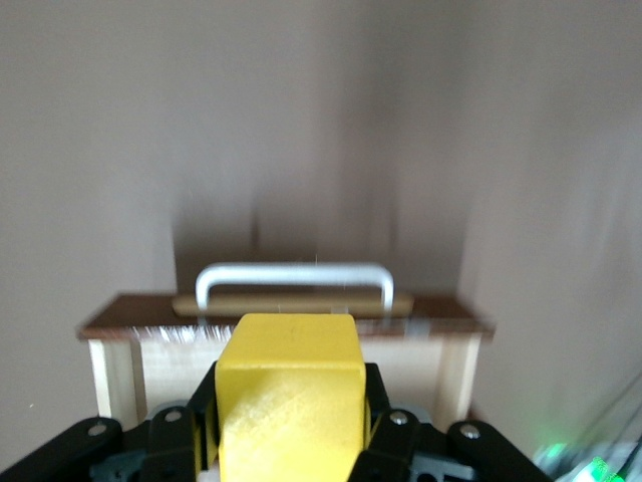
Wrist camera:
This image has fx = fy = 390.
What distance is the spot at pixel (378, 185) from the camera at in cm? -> 46.6
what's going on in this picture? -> a black gripper is holding or right up against a yellow block, in front of a small wooden piece with a brown top and a silvery handle, with a plain greyish wall behind and a green glow at the lower right.
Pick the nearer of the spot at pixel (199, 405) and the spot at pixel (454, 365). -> spot at pixel (199, 405)
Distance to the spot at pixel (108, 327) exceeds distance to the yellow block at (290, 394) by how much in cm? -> 15.7
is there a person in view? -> no, nobody's in view
